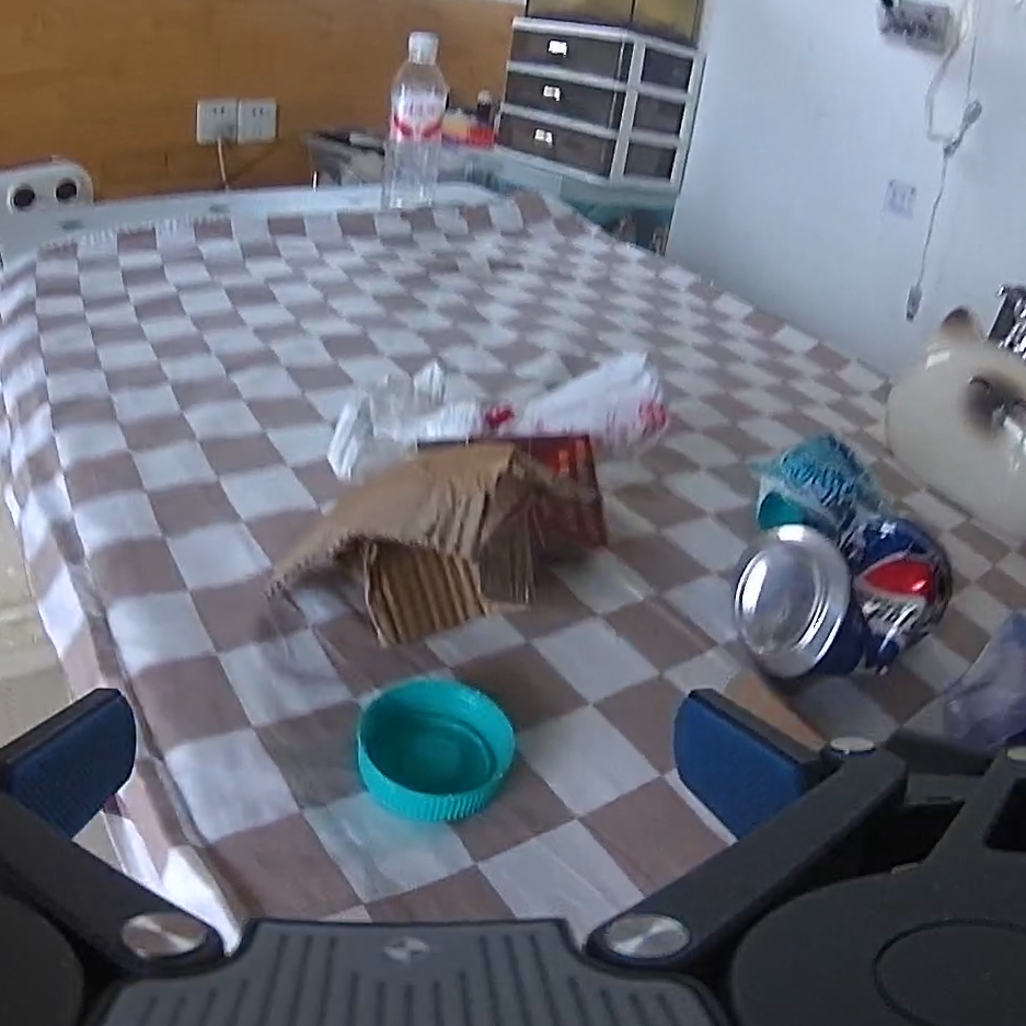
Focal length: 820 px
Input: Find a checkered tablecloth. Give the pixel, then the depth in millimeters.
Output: (x=242, y=322), 581 millimetres
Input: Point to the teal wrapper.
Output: (x=817, y=475)
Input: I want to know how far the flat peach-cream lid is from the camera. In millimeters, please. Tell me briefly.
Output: This photo doesn't show any flat peach-cream lid.
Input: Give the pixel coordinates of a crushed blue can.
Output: (x=839, y=596)
